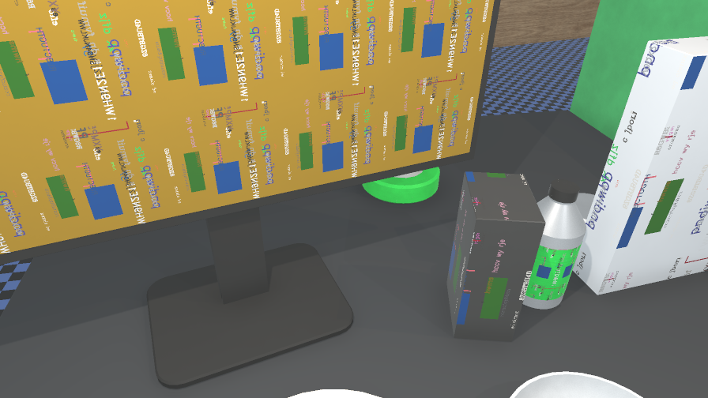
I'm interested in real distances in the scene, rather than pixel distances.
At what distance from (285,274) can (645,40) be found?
795mm

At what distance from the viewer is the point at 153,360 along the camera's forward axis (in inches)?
19.93

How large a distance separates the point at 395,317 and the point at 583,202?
359 mm

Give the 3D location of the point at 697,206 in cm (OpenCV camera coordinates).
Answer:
(40.3, 0.9, 55.6)

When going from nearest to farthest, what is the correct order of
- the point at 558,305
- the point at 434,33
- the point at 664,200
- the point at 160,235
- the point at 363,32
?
the point at 363,32
the point at 434,33
the point at 664,200
the point at 558,305
the point at 160,235

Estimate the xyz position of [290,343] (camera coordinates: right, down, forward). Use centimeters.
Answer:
(-6.9, 15.7, 51.6)

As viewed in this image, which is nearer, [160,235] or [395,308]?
[395,308]

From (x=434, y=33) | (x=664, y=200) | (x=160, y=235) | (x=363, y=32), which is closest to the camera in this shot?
(x=363, y=32)

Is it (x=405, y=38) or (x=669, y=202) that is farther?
(x=669, y=202)

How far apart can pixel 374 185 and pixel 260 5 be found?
40.7 cm

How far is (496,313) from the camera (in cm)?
51.1

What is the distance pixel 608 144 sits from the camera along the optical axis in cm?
95.9

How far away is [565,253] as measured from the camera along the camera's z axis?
0.53 metres

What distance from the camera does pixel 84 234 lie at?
0.44 metres

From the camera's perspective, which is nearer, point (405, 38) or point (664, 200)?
point (405, 38)

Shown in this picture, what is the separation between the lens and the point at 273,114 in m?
0.46

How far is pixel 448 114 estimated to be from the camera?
544 mm

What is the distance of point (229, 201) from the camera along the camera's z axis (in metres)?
0.48

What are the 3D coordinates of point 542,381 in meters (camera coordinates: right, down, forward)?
(0.176, 0.170, 0.441)

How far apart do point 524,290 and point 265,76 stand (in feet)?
1.10

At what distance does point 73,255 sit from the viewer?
64.9 centimetres

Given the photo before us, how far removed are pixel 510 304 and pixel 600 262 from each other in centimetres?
16.3

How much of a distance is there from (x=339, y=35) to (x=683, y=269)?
538mm
